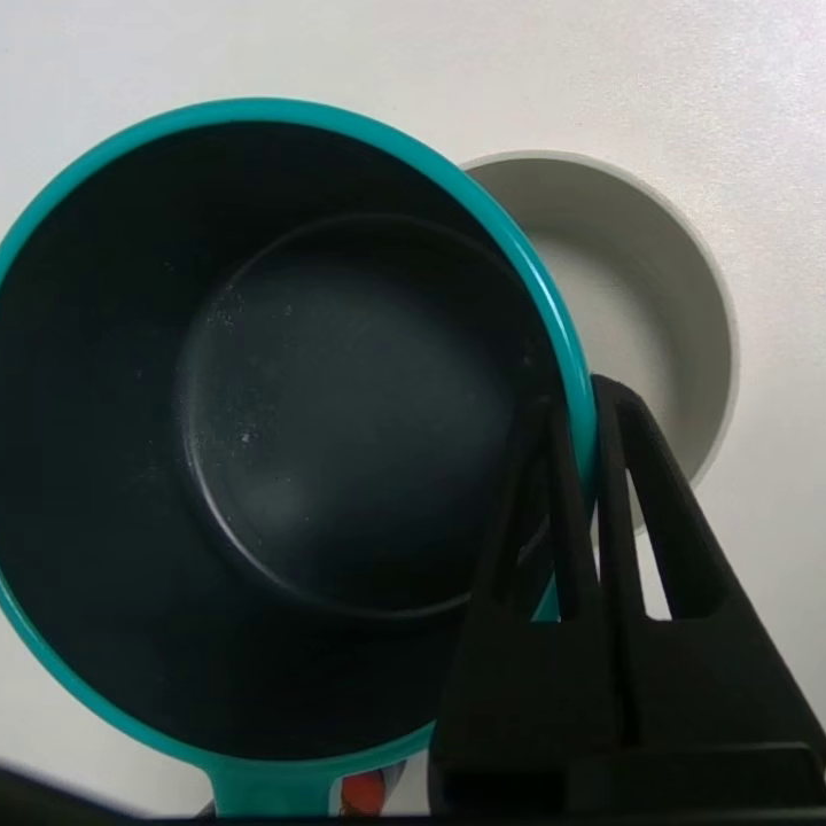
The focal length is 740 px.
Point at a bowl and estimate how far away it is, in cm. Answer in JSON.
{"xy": [656, 298], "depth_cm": 24.7}
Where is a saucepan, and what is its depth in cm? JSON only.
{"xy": [267, 426], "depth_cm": 18.0}
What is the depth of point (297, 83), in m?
0.262
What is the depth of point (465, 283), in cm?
16.8
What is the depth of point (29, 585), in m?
0.141
